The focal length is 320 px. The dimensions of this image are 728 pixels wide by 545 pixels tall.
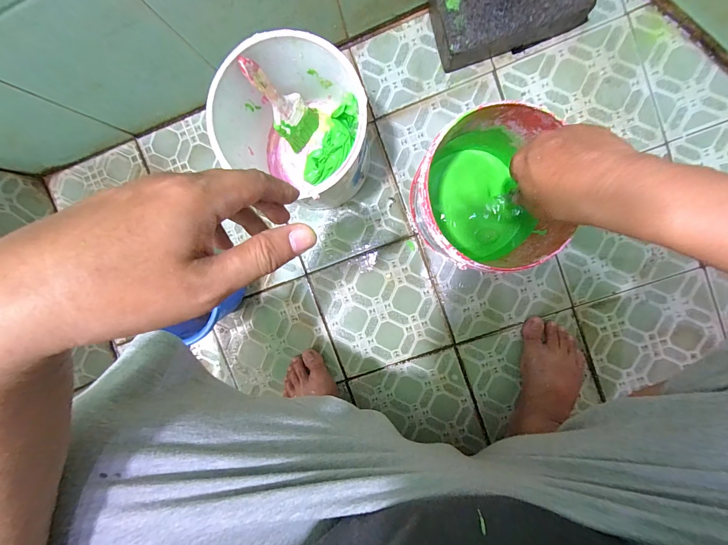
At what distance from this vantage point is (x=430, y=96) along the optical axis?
20.84 inches

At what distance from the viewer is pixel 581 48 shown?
0.505 m

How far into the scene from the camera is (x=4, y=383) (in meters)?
0.124

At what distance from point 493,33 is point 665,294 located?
19.44 inches

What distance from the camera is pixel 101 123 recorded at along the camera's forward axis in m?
0.527

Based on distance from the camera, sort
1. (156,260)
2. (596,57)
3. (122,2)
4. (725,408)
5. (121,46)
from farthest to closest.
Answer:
(596,57), (121,46), (122,2), (725,408), (156,260)

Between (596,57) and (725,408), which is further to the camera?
(596,57)

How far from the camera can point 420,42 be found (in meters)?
0.522

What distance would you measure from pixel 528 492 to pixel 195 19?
0.611 metres

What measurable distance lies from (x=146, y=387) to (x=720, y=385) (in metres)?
0.450

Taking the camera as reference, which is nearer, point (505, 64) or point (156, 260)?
point (156, 260)

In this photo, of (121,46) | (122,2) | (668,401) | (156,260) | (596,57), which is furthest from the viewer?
(596,57)

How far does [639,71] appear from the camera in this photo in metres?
0.501

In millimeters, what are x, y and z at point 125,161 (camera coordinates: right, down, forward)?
(-438, -203, 586)

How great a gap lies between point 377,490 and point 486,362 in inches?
13.91

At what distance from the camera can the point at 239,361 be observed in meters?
0.607

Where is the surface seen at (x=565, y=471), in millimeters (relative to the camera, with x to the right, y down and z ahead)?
(177, 176, 282)

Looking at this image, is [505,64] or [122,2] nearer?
[122,2]

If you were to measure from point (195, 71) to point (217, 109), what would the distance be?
0.162m

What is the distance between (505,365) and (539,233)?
24.9cm

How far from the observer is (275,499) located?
0.802 feet

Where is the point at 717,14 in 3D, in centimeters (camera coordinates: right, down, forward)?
(48.3, -35.3, 43.7)

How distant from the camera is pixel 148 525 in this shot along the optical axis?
0.218 m
